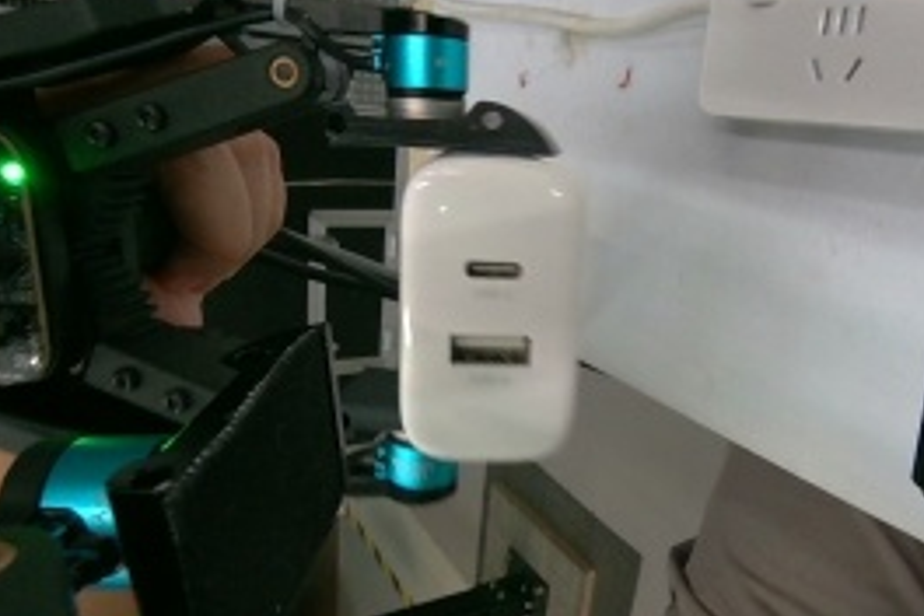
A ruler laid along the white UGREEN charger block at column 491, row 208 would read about 4.8 cm.
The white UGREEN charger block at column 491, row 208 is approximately 2.7 cm in width.
